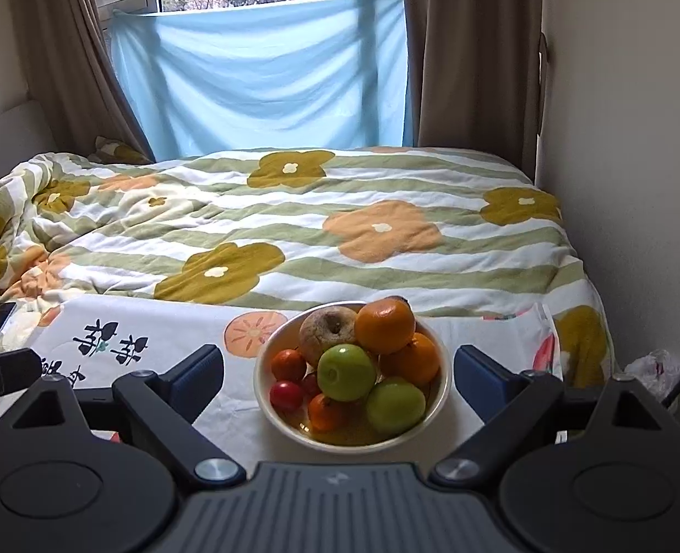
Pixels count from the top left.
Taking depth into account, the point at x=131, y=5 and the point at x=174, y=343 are 164.2 centimeters apart.
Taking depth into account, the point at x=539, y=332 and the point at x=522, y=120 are 121.2 centimeters apart.
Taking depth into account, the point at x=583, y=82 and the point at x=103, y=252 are 148.1 centimeters apart.
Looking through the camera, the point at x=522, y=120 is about 135.5 centimeters away.
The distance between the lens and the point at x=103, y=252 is 101.6 centimeters.
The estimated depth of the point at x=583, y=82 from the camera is 95.9 centimeters.
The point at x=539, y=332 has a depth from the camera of 43.5 centimeters.
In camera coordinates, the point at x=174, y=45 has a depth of 143.1 centimeters.
